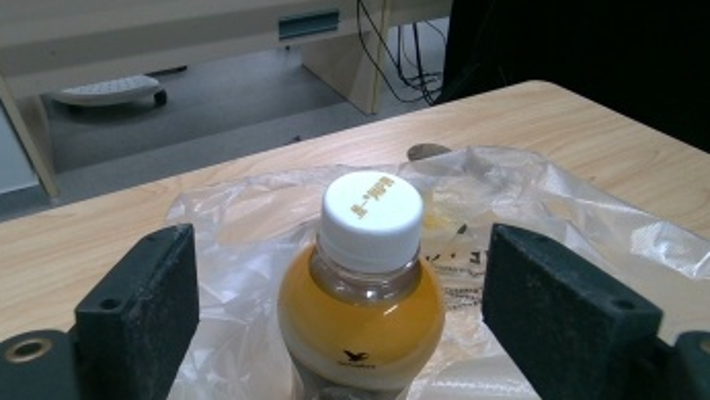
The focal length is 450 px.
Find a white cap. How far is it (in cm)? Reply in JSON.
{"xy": [374, 202], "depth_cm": 13.0}
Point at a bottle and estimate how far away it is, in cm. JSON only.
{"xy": [362, 304], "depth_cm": 13.8}
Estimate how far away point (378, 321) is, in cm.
13.8
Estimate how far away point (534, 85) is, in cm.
56.9
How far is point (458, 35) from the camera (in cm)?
135.4
